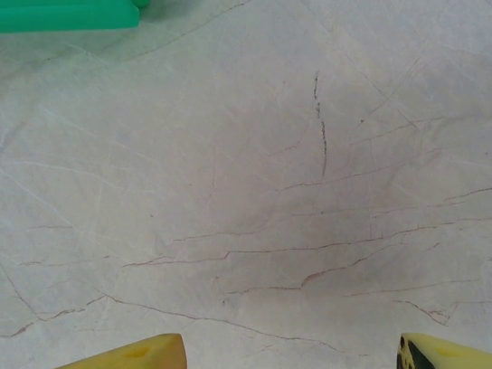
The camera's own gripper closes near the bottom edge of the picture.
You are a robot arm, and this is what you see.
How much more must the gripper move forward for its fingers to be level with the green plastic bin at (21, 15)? 9.3 cm.
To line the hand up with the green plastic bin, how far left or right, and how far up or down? Left 10.7 cm and up 8.3 cm.
